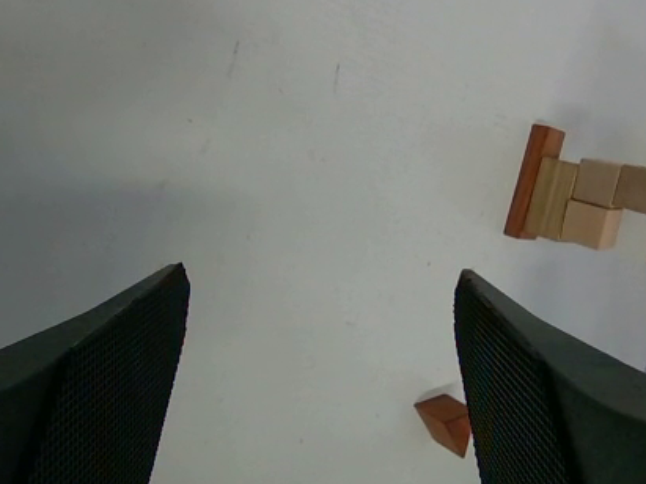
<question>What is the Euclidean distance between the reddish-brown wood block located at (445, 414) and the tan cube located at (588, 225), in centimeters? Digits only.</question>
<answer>17.2</answer>
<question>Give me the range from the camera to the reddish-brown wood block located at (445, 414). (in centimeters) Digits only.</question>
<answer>45.2</answer>
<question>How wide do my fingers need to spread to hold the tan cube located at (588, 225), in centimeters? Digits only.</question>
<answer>3.5</answer>
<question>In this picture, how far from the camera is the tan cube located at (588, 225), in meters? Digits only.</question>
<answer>0.438</answer>
